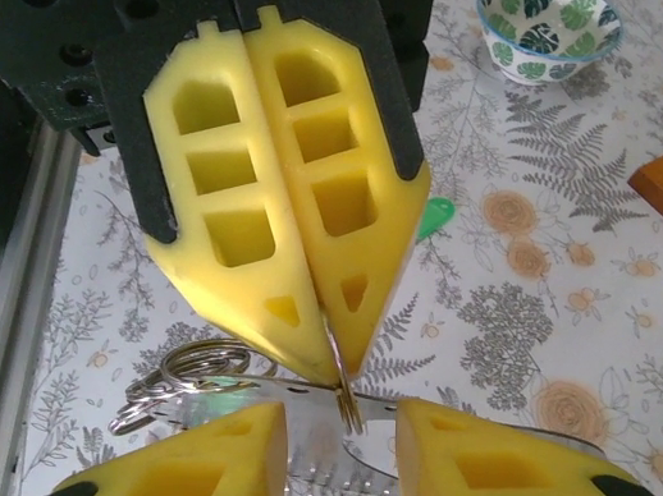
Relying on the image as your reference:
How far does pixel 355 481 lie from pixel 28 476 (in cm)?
17.4

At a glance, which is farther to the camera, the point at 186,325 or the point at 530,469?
the point at 186,325

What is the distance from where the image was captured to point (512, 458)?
71mm

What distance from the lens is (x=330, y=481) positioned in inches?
10.59

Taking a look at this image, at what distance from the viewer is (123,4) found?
0.307 ft

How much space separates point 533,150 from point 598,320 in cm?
15.1

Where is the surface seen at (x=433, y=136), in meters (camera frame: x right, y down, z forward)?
(0.084, -0.093, 0.411)

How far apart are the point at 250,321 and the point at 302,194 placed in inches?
0.90

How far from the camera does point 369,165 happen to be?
3.43 inches

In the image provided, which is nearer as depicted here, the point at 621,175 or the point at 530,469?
the point at 530,469

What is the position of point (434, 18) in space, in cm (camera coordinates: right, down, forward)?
(10.5, -23.5, 50.2)

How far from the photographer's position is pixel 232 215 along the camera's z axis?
0.278 feet

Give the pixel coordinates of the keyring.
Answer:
[344,400]

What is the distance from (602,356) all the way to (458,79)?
26.8 centimetres

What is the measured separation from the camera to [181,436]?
0.256ft

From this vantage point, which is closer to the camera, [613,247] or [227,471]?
[227,471]

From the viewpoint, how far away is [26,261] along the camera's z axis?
34.3 centimetres

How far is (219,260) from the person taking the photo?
85 millimetres
